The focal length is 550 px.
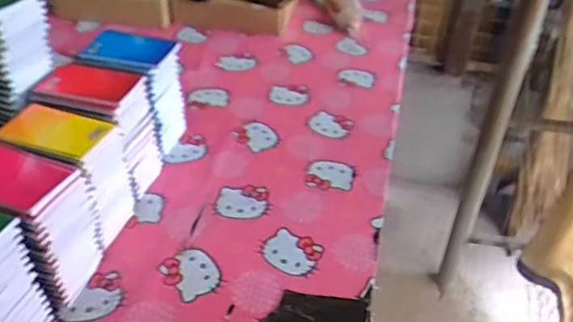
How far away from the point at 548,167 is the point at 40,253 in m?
2.190

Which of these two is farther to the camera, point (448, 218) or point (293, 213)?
point (448, 218)

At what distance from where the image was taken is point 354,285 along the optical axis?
74.3 centimetres

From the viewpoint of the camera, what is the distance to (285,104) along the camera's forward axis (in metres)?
1.104

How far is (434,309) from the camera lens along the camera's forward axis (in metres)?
1.884

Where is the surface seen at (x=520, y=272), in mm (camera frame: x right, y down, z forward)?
(806, 383, 1889)

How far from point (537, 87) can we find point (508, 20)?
0.358 meters

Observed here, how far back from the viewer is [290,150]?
983mm

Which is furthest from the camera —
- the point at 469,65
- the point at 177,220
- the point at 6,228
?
the point at 469,65

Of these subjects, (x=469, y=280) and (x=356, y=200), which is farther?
(x=469, y=280)

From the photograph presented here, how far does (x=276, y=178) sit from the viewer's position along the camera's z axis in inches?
35.78

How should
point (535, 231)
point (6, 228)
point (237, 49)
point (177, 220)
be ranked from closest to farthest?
point (6, 228)
point (177, 220)
point (237, 49)
point (535, 231)

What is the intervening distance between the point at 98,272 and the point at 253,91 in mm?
523

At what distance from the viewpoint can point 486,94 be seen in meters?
2.284

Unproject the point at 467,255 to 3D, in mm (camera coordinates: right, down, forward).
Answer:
(648, 338, 1969)

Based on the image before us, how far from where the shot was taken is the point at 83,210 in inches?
26.61

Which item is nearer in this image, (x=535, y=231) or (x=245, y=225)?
(x=245, y=225)

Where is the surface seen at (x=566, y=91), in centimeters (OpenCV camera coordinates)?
(114.8, -28.7, 225.6)

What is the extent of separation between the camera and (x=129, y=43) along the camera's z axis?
0.905 metres

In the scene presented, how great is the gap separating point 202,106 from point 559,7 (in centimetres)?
162.5

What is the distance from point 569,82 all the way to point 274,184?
71.30 inches

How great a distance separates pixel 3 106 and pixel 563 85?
2.115m

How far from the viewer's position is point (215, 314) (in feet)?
2.273
